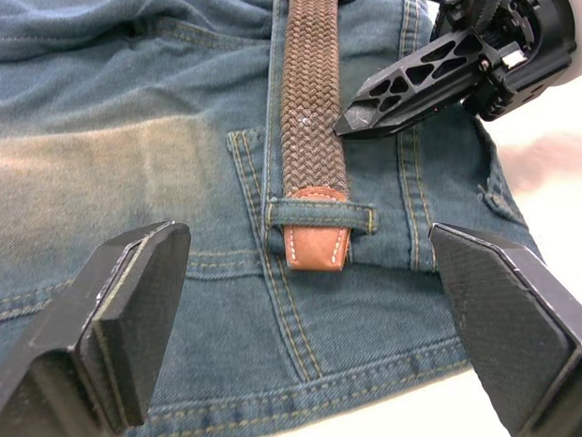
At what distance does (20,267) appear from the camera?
0.519 ft

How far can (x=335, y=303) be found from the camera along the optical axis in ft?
0.538

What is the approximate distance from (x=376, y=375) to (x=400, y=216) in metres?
0.073

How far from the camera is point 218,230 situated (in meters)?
0.178

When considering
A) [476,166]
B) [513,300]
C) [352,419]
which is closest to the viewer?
[513,300]

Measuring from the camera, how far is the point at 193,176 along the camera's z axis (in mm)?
191

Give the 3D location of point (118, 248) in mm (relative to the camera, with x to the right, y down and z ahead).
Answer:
(-35, 6, 75)

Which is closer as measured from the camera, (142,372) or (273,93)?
(142,372)

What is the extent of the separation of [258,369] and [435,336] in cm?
7.6

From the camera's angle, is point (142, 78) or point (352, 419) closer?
point (352, 419)

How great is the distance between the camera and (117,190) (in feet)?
0.599

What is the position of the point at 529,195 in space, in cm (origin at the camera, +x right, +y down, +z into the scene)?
(13.4, -1.3, 20.6)

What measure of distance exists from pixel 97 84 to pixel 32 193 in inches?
3.53

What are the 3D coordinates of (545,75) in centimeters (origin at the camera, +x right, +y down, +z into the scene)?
(11.0, -6.2, 15.7)

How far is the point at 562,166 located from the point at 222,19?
236 mm

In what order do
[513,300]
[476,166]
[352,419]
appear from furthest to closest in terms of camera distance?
[476,166], [352,419], [513,300]

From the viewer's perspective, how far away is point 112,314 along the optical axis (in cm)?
6.0

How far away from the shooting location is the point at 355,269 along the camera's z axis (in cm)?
17.0

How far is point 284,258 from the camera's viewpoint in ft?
0.563

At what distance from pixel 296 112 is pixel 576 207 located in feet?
0.536

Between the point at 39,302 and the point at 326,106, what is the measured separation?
15.9 centimetres

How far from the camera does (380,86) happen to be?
0.596ft

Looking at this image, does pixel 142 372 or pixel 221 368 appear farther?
pixel 221 368
